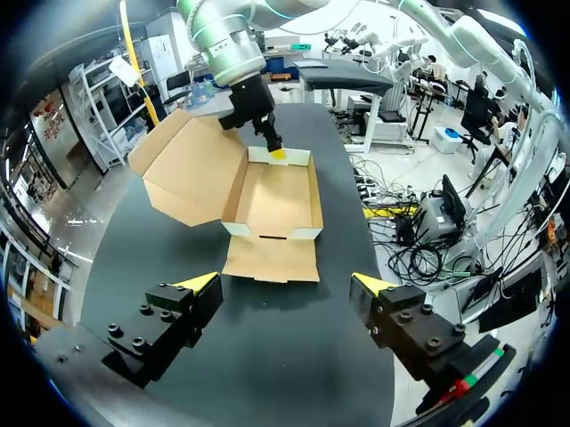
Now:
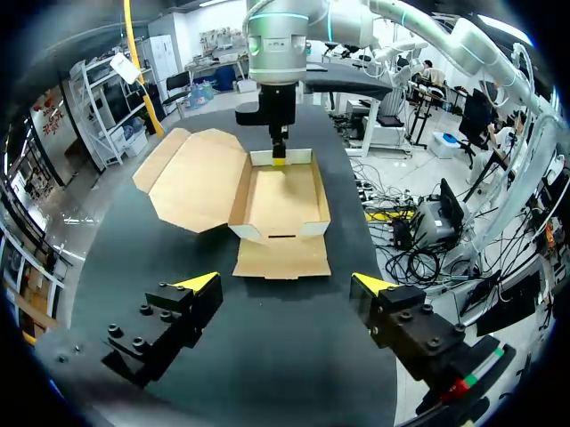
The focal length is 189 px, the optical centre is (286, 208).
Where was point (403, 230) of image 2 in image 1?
[406, 226]
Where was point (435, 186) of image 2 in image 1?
[438, 182]
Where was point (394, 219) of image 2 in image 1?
[397, 215]
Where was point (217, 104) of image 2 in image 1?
[218, 102]
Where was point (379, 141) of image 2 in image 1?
[381, 137]
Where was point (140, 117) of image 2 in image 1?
[141, 118]
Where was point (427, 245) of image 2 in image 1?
[429, 242]
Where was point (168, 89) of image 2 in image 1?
[169, 89]
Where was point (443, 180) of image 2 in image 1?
[444, 176]
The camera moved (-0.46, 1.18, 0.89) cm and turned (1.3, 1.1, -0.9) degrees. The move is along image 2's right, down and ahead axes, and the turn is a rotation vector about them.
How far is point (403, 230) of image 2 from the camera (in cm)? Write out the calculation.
Same point in image 1: (406, 226)
Lens distortion: too large to triangulate
Depth by eye ≈ 100.7 cm
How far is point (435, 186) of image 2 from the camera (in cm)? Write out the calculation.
Same point in image 1: (438, 182)
Lens distortion: too large to triangulate
Depth by eye ≈ 142.7 cm
